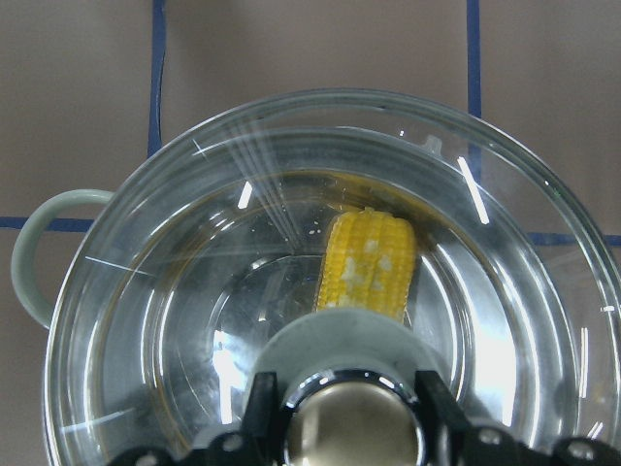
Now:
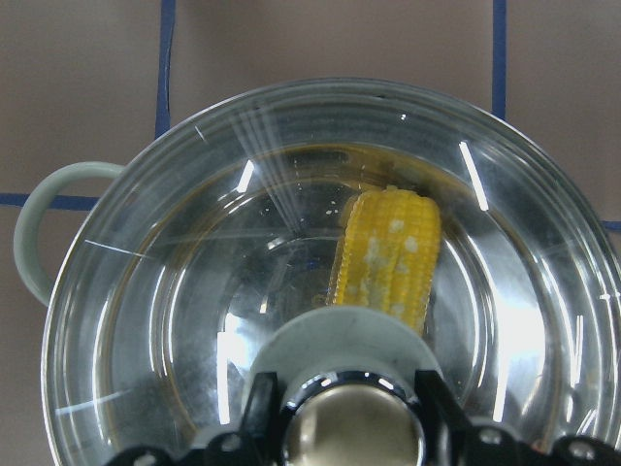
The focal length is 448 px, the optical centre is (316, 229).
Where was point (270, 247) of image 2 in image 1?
[254, 266]
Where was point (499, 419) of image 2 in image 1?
hidden
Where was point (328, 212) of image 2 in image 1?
[311, 232]
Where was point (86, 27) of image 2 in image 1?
[80, 56]
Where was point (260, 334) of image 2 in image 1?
[249, 349]
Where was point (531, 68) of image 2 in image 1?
[508, 86]
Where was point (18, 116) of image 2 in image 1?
[16, 142]
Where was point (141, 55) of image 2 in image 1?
[132, 82]
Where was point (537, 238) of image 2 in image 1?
[505, 254]
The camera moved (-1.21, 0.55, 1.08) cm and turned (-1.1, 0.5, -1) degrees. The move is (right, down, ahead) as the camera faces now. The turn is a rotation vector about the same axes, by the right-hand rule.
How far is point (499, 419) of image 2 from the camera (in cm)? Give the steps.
Same point in image 1: hidden, so can't triangulate
Depth by eye ≈ 23.3 cm
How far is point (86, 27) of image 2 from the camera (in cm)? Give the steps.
Same point in image 1: (80, 56)
Lens distortion: small
Corrected for the turn = (80, 56) rotated by (1.1, -0.5, 1) degrees = (76, 41)
Parallax in y = 41 - 27 = 14 px
Pixels from centre = 41 - 229 = -188 px
Depth = (focal length · move down - pixels from centre · move ahead) / parallax = (448 · 0.55 - (-188) · 1.08) / 14 = (246.4 - (-203.04)) / 14 = 449.44 / 14 = 32.1 cm
